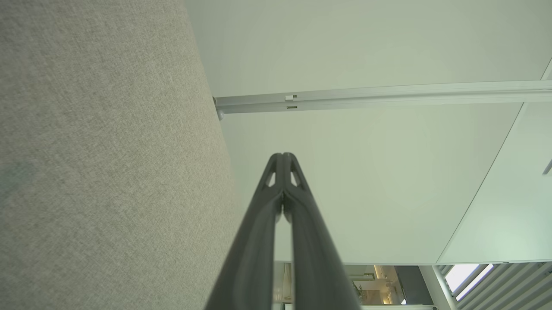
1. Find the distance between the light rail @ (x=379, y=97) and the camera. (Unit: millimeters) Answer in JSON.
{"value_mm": 627}
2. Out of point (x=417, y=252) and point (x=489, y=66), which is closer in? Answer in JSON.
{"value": "point (x=489, y=66)"}
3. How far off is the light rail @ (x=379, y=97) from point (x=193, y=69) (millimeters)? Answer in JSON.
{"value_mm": 544}
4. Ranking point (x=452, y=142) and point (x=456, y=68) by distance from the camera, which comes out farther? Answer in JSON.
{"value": "point (x=452, y=142)"}
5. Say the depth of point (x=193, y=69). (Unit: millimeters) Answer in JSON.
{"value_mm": 282}
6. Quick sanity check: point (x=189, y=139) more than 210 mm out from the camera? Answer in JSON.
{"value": true}
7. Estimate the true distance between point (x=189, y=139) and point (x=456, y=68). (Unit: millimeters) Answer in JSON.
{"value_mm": 703}
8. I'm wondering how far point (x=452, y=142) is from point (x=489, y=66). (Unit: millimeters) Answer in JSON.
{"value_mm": 254}
